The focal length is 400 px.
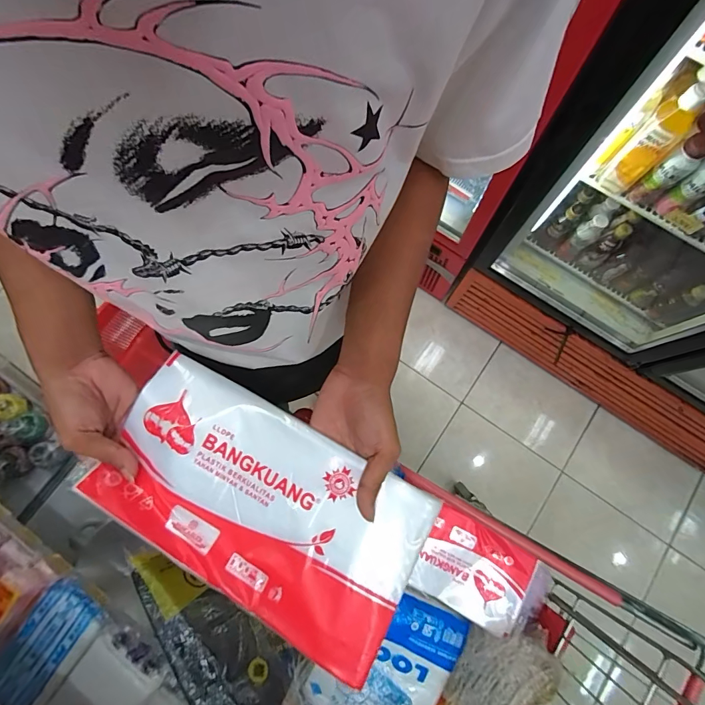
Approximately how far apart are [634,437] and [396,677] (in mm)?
1255

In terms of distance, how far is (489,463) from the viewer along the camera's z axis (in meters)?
1.304

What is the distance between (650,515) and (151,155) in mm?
1644

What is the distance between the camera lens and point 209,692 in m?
0.417

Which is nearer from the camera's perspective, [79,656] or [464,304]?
[79,656]

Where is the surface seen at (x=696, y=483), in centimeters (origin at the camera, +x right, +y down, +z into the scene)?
(112.2, 42.4, 126.7)

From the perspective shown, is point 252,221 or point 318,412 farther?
point 318,412

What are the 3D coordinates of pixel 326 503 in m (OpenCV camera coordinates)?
(-0.023, 0.133, 0.350)

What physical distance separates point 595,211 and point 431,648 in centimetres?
95.1

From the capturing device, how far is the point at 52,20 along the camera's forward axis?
0.159m

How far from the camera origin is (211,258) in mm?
294

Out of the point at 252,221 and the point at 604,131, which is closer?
the point at 252,221

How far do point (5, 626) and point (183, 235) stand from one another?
0.899 meters

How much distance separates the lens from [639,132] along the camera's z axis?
647 mm

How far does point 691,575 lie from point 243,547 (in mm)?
1680

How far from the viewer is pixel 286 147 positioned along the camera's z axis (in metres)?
0.218

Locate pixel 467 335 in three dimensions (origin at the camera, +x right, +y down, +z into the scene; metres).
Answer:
(0.412, -0.062, 1.396)

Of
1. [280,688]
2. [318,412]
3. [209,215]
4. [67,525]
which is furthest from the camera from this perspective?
[67,525]

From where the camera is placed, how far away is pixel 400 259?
358 mm

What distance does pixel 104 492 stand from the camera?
14.21 inches

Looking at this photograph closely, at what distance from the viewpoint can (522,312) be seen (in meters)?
1.137

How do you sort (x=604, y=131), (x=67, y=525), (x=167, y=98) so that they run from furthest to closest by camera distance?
(x=67, y=525) > (x=604, y=131) > (x=167, y=98)

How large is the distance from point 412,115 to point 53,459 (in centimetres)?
136.9
